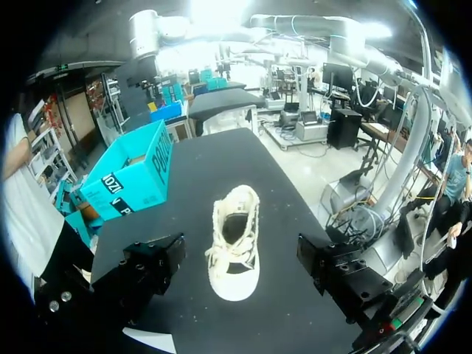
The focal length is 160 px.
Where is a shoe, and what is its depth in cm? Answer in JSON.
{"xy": [233, 254], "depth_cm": 23.9}
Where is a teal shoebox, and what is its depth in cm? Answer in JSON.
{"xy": [127, 182], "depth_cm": 34.6}
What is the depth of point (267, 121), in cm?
265.6
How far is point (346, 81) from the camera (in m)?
1.454
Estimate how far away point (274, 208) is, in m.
0.393
